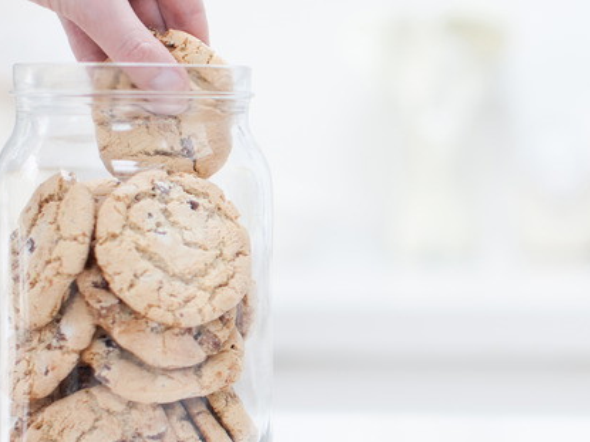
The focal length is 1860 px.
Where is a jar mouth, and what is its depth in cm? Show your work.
Pixel: (124, 80)
Edges: (16, 77), (249, 80)
Apparent size = √((249 - 16)² + (80 - 77)²) = 233 px
Actual size ≈ 10.8 cm
Depth = focal length · actual size / apparent size = 1860 · 10.8 / 233 = 86.2 cm
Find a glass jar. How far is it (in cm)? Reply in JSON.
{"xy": [132, 316], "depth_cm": 83.8}
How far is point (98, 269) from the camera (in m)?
0.841
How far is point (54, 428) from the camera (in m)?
0.849
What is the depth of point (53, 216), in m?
0.846
